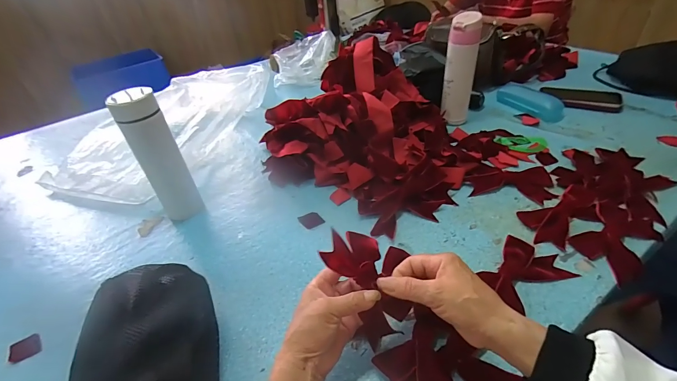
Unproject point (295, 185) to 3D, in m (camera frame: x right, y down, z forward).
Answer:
(-0.082, -0.010, 0.633)

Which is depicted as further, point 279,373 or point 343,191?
point 343,191

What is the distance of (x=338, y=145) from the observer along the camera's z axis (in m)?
0.608

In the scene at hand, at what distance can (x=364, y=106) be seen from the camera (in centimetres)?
60.5

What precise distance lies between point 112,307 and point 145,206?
299mm

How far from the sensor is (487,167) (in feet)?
1.964

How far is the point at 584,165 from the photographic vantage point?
1.930 feet

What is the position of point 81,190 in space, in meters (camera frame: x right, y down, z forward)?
(-0.512, 0.000, 0.666)

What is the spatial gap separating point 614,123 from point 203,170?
33.74 inches

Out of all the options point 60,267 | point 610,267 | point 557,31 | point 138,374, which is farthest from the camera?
point 557,31

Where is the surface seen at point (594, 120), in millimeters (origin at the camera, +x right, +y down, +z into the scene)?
(537, -146, 700)

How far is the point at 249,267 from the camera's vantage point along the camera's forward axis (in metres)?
0.493

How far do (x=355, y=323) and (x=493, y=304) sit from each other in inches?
5.87

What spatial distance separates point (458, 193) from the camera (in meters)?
0.573

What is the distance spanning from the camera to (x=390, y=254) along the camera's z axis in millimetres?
466

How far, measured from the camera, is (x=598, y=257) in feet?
1.439

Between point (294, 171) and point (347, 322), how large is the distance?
1.065ft

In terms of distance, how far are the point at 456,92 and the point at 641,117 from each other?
15.41 inches

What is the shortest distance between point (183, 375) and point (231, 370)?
0.231 feet

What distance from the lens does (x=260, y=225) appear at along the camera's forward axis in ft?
1.838

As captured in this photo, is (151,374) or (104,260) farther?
(104,260)

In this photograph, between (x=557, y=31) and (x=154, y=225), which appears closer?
(x=154, y=225)

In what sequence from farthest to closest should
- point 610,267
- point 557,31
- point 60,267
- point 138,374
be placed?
point 557,31
point 60,267
point 610,267
point 138,374
